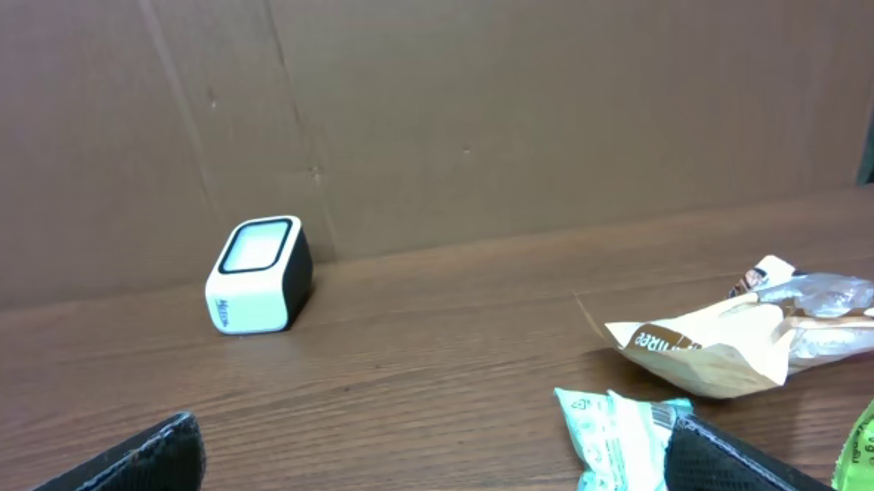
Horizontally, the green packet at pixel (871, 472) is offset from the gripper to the right.
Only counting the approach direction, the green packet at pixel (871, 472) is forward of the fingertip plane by 7.9 cm.
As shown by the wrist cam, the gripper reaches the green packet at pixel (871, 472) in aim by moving down.
